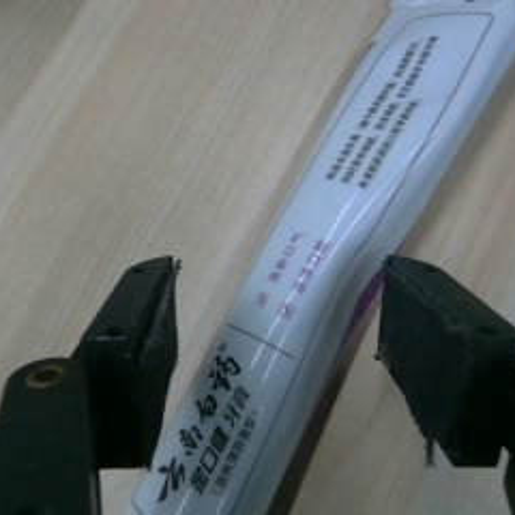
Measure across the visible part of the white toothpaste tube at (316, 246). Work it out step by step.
Real size ~ 2.7 cm
Endpoints: (276, 224), (372, 276)
Size in pixels = sqrt((372 - 276)**2 + (276 - 224)**2) = 109 px
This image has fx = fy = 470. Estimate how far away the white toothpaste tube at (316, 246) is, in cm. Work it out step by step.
Depth = focal length * real size / size in pixels = 470 * 2.7 / 109 = 11.6 cm
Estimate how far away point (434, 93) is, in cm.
11.8
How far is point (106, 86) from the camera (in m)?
0.163
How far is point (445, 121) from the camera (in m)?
0.115
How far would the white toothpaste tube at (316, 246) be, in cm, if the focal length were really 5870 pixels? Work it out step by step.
Depth = focal length * real size / size in pixels = 5870 * 2.7 / 109 = 145.4 cm
